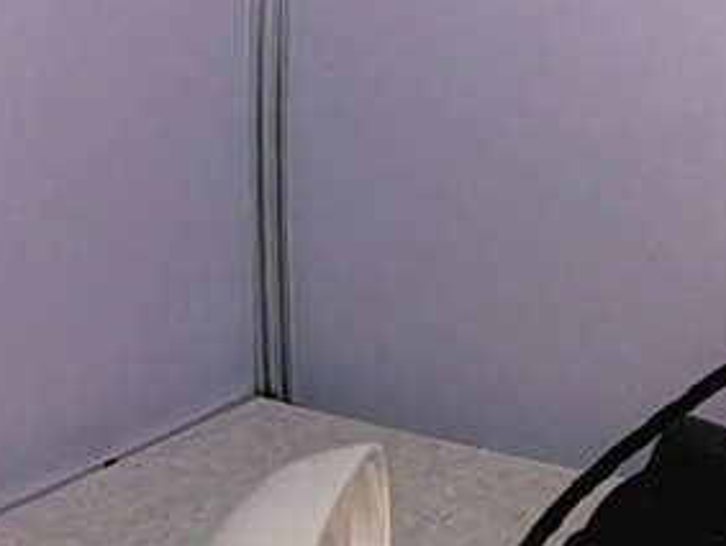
The point at <134, 152> vs the point at <270, 524>, which is nearer the lens?
a: the point at <134, 152> b: the point at <270, 524>
-> b
The point at <347, 383> — depth?
a: 282.2cm b: 199.2cm c: 99.2cm d: 140.6cm
-> c
Range to the point at <678, 75>?
a: 26.0cm b: 73.6cm c: 15.4cm d: 43.7cm
-> b
In this picture, how far from the camera is the point at <634, 408>?
a: 37.9cm b: 370.6cm c: 81.0cm d: 173.2cm
-> c
